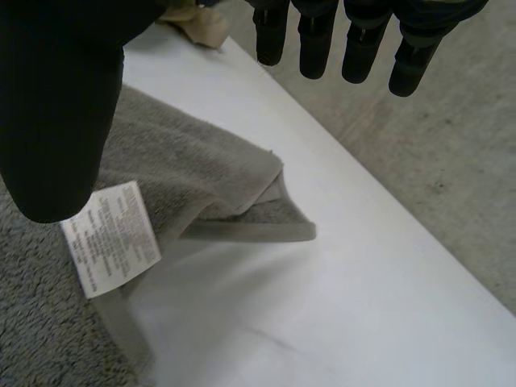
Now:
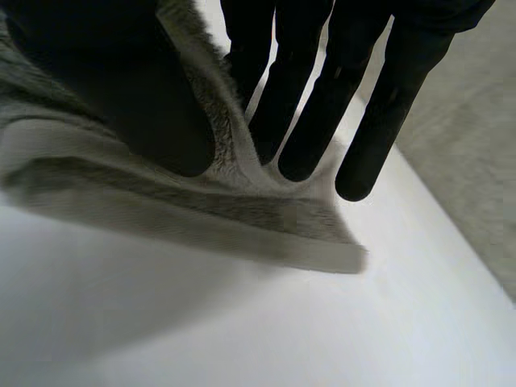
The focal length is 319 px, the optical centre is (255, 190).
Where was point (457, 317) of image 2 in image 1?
[388, 257]
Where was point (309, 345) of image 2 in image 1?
[287, 280]
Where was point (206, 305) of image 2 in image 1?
[229, 267]
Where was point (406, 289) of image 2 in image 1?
[348, 244]
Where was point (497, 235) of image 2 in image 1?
[422, 196]
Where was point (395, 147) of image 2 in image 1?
[337, 141]
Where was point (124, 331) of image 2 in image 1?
[196, 281]
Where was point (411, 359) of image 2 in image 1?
[352, 284]
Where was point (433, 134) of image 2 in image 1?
[363, 127]
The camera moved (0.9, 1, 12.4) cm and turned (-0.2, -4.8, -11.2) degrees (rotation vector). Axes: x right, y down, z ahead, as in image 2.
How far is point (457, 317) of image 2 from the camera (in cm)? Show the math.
Same point in image 1: (388, 257)
Lens distortion: small
Corrected for the turn = (388, 257) rotated by (0.2, 4.8, 11.2) degrees = (404, 286)
Disparity in x = 404 - 457 = -53 px
Pixels from centre = 404 - 255 = 149 px
Depth = (focal length * move right - pixels from centre * move ahead) / disparity = (319 * 0.9 - 149 * 12.4) / (-53) = (287.1 - 1847.6) / (-53) = -1560.5 / (-53) = 29.4 cm
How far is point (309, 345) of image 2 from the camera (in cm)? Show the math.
Same point in image 1: (287, 280)
Lens distortion: small
Corrected for the turn = (287, 280) rotated by (0.2, 4.8, 11.2) degrees = (296, 287)
Disparity in y = 287 - 345 = -58 px
Pixels from centre = 287 - 190 = 97 px
Depth = (focal length * move down - pixels from centre * move ahead) / disparity = (319 * 1 - 97 * 12.4) / (-58) = (319 - 1202.8) / (-58) = -883.8 / (-58) = 15.2 cm
